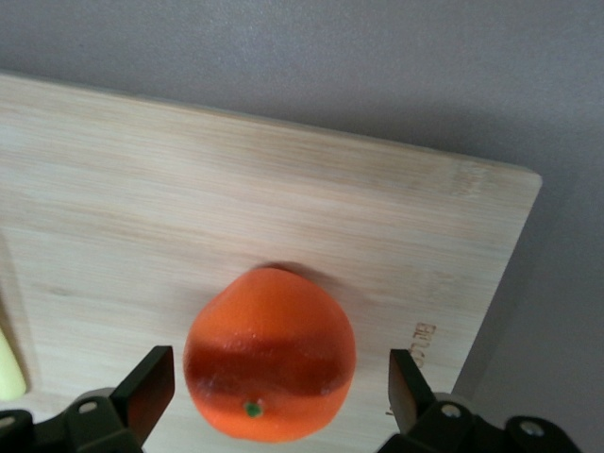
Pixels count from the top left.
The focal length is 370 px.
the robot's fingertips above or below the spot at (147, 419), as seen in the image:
Above
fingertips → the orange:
0.031 metres
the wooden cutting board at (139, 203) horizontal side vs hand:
Left
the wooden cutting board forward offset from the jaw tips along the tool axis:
0.017 metres
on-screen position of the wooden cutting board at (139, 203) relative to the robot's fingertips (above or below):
Above
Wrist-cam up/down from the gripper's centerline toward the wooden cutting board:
Up
